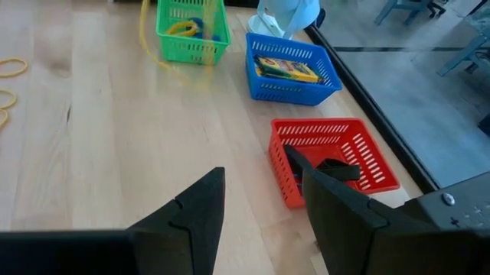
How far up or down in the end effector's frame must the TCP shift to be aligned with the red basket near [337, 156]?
Down by 11.2 cm
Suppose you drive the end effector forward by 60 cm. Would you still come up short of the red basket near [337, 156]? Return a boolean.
False
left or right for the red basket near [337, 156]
right
